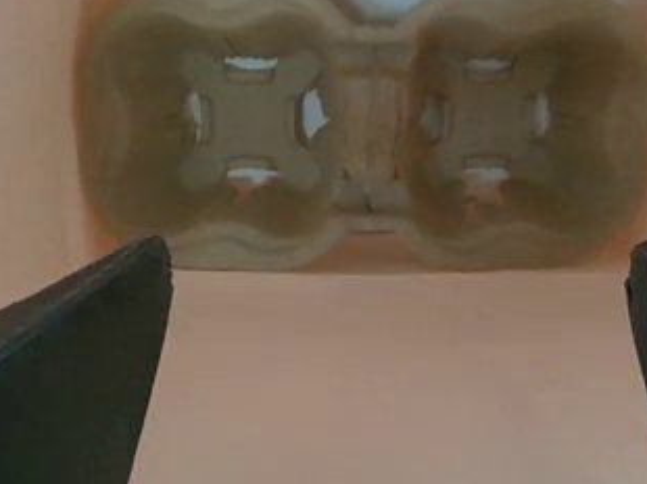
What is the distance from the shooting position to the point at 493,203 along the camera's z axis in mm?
338

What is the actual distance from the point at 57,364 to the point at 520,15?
0.763ft

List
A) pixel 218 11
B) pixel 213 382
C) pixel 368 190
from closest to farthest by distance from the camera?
pixel 218 11, pixel 368 190, pixel 213 382

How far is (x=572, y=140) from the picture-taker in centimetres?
32.7

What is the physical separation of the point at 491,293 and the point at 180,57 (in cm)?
16.2

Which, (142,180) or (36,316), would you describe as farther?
(142,180)

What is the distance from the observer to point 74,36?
1.056 feet

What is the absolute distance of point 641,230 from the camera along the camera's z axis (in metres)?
0.328

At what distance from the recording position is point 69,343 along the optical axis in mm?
110

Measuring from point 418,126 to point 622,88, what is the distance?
8.2cm

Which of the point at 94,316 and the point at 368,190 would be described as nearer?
the point at 94,316

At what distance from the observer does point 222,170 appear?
34.7 cm

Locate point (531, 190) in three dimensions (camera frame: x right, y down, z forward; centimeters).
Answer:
(8.8, -2.2, 33.9)

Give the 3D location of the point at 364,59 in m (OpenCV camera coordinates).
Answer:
(0.015, -0.067, 0.295)

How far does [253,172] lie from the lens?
0.348m

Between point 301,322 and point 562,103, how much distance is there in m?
0.144

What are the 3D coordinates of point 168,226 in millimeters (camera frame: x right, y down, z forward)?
(-62, -7, 339)

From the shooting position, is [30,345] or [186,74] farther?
[186,74]

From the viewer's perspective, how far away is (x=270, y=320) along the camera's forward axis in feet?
1.177

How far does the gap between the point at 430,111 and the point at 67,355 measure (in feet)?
0.798

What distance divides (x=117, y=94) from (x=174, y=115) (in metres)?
0.026

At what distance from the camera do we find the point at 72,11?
1.050 ft

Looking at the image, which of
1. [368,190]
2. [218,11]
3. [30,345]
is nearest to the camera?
[30,345]
